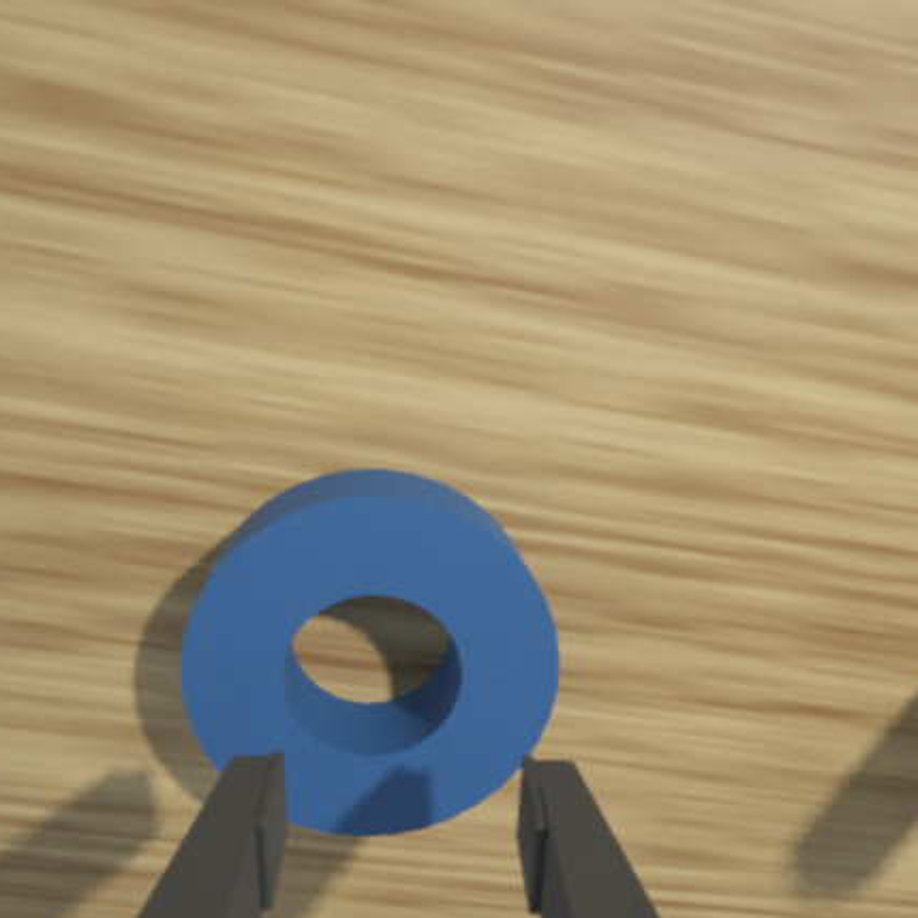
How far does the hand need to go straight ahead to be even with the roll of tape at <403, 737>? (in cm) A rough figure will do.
3 centimeters
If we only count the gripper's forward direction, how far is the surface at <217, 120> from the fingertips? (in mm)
48 millimeters
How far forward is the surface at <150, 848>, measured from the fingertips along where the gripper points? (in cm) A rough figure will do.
4 centimeters
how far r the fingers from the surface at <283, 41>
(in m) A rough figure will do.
0.12 meters
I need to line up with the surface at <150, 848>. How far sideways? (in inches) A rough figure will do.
left 2 inches
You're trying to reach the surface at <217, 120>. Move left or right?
left
